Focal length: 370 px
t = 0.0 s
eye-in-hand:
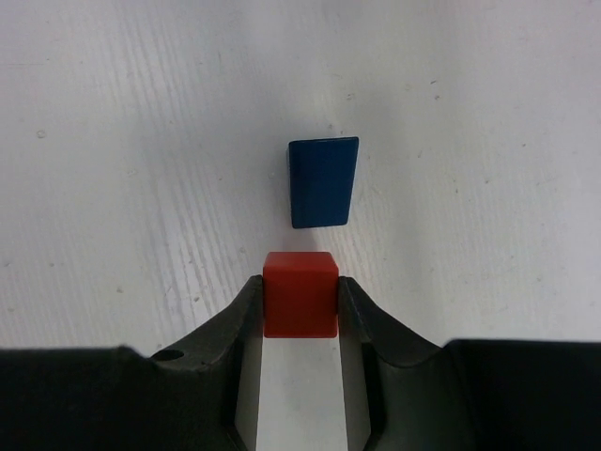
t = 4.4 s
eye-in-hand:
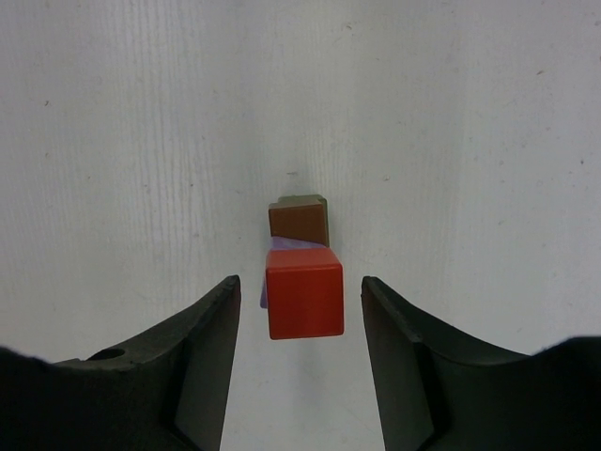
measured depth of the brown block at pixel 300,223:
20.0 cm
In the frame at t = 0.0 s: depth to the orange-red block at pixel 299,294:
14.2 cm
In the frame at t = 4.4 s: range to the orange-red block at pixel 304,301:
14.1 cm
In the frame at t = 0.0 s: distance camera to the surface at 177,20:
16.6 cm
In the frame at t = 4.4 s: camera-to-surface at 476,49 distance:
24.5 cm
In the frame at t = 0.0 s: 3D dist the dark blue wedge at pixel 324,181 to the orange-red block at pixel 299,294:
5.8 cm
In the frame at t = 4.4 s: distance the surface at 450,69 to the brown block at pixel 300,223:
15.2 cm
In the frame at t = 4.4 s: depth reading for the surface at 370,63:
24.1 cm
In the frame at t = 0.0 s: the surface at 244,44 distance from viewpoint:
16.9 cm
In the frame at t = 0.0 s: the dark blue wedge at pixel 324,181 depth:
17.3 cm
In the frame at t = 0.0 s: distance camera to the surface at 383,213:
18.2 cm
